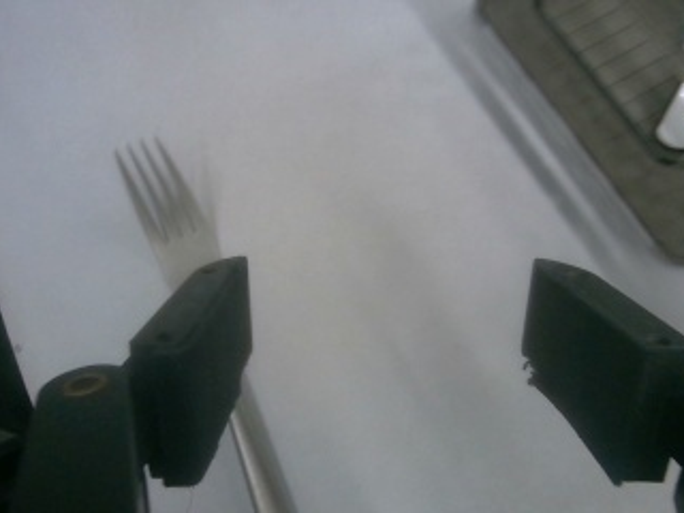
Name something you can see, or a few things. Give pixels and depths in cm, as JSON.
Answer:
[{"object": "fork", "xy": [174, 219], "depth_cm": 19.7}]

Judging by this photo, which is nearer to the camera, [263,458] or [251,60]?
[263,458]

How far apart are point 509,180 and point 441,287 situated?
5.5 cm

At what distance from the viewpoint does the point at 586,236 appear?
0.188 metres

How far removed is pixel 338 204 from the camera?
196mm

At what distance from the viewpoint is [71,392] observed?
0.209ft

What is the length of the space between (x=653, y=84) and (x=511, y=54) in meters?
0.058

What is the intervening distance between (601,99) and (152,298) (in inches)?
7.48

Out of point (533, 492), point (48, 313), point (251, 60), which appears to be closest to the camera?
point (533, 492)

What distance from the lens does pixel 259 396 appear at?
0.583ft

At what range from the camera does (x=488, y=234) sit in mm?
190

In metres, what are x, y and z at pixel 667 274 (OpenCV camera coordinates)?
(0.130, 0.007, 0.183)

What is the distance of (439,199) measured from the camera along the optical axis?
19.4cm

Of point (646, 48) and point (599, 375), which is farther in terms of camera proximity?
point (646, 48)

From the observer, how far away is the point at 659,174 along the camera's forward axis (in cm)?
16.4

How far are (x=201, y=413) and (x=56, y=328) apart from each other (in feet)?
0.490

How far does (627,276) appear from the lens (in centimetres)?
18.3

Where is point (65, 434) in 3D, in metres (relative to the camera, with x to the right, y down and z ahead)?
(-0.033, 0.022, 0.056)
